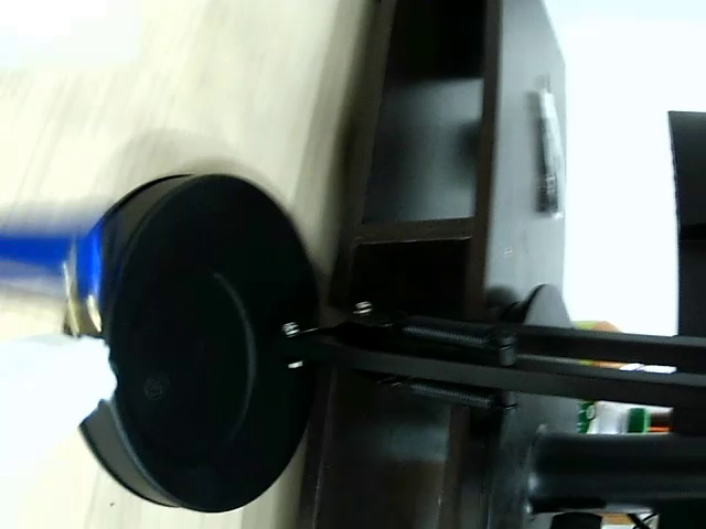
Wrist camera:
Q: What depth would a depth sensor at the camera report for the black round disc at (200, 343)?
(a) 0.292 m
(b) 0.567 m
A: a
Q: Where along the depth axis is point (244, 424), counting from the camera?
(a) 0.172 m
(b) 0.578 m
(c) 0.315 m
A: c
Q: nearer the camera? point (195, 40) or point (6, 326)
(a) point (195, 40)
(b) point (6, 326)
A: b
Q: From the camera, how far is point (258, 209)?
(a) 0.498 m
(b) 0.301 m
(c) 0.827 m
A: b
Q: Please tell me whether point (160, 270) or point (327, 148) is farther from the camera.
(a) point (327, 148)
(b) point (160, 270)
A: a
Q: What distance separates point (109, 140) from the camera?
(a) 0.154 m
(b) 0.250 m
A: b
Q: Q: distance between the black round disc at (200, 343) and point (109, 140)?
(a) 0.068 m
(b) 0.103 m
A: b
